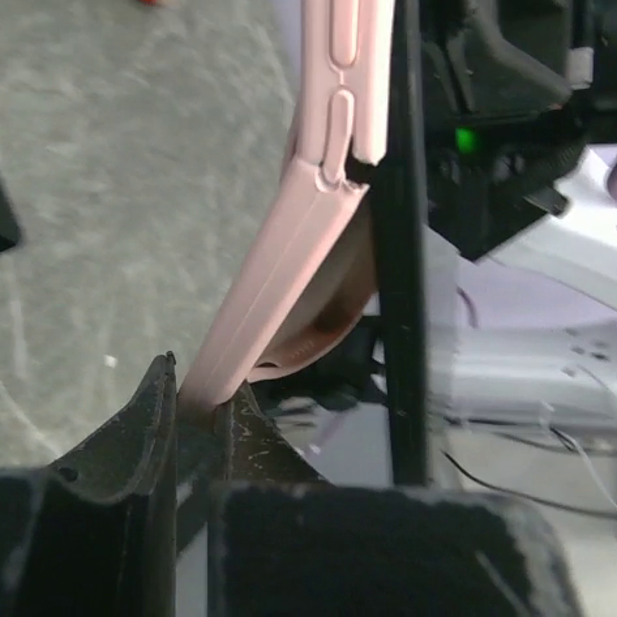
Q: The gripper tips — how far from the pink case at (290,239)?
A. 4.5 cm
B. 6.8 cm
A: B.
